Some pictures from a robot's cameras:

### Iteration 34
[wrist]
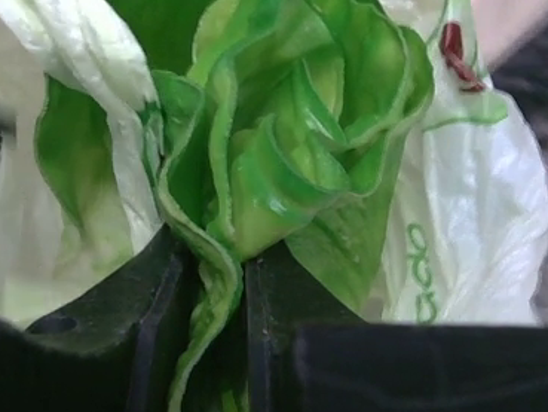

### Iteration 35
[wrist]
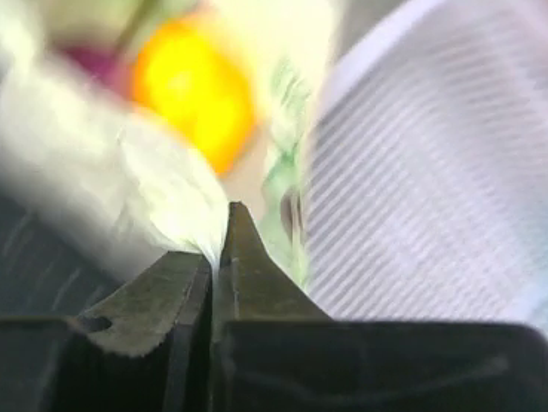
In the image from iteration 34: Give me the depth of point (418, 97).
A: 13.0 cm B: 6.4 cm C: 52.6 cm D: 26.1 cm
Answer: A: 13.0 cm
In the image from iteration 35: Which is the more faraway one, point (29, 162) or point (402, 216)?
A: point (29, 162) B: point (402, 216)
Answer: B: point (402, 216)
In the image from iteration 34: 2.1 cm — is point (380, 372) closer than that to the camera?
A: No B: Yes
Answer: A: No
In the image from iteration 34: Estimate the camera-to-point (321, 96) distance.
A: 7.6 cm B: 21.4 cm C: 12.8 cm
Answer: C: 12.8 cm
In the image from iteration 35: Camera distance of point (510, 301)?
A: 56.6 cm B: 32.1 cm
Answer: A: 56.6 cm
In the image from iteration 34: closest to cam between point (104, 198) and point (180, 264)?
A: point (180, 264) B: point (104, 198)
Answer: A: point (180, 264)
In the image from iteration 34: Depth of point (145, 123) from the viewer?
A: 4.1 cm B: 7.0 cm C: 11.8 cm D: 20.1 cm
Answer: C: 11.8 cm
